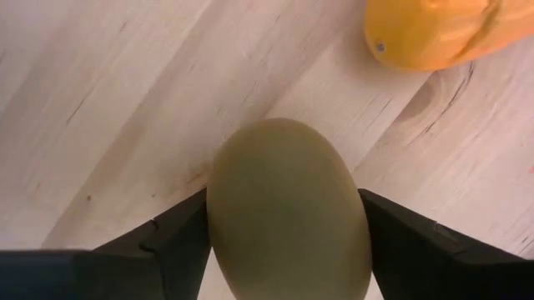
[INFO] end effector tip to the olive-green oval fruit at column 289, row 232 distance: 2.9 centimeters
